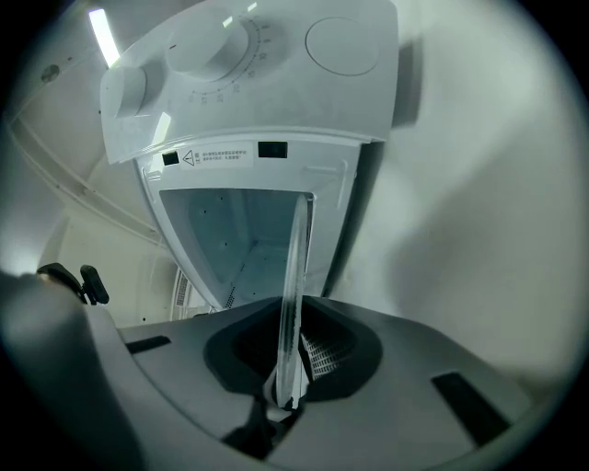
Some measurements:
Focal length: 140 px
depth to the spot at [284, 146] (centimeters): 8.7
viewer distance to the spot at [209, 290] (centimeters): 22.7
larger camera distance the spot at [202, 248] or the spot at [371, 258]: spot at [202, 248]
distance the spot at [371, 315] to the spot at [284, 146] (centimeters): 12.2
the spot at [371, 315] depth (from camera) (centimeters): 6.9
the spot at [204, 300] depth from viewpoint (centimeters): 25.5
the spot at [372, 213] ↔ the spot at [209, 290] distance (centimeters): 28.7
